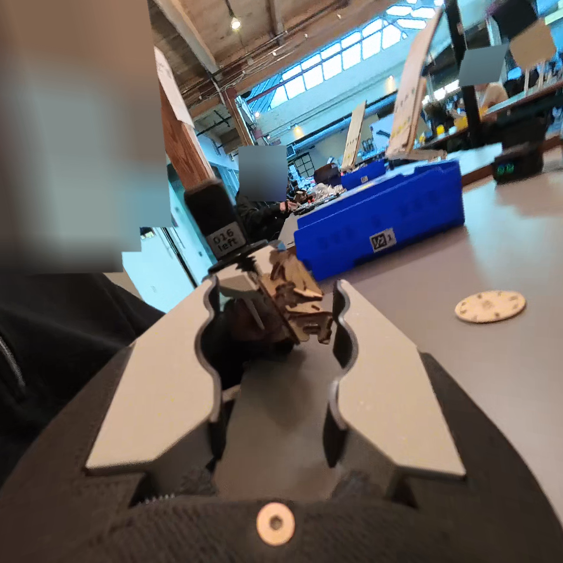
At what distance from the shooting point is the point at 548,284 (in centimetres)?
28.3

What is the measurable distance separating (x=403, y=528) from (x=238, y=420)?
0.258 metres

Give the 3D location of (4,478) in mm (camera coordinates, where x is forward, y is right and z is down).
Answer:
(175, -167, 119)

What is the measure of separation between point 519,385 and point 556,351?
0.132 feet

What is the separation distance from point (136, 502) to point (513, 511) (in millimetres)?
67

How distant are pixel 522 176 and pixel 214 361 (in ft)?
2.246

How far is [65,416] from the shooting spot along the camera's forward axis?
68 mm

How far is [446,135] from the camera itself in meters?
3.977

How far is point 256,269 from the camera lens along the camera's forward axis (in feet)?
0.775

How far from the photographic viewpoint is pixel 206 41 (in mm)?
5013

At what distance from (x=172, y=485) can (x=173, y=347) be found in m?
0.037

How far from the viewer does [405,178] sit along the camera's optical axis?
70.3 centimetres

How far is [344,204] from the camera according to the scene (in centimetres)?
72.5

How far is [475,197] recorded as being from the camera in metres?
0.674

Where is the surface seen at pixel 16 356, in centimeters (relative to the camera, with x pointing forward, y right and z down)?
(22.8, -19.9, 5.8)

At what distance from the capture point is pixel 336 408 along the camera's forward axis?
0.238 ft

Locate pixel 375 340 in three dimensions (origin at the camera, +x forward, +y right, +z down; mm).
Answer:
(94, 28, 18)
